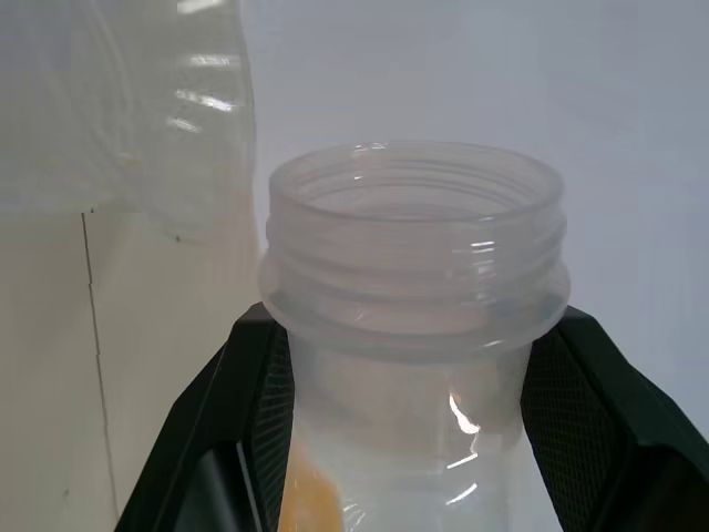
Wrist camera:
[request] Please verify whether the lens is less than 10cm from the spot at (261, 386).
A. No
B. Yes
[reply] B. Yes
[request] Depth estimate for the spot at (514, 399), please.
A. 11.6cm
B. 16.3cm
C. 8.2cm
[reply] C. 8.2cm
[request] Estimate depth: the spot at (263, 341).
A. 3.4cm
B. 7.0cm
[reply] B. 7.0cm
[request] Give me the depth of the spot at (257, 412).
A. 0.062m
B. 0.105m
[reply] A. 0.062m
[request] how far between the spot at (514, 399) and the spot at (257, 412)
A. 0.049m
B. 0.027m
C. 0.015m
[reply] A. 0.049m
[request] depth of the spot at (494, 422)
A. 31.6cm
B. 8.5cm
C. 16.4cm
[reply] B. 8.5cm
